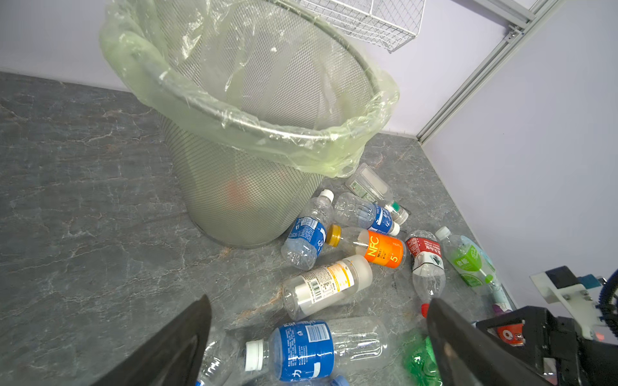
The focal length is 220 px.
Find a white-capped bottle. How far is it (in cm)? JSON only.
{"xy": [314, 290], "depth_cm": 33.8}
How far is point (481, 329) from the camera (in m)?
0.305
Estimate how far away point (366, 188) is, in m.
0.515
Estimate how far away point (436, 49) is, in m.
0.608
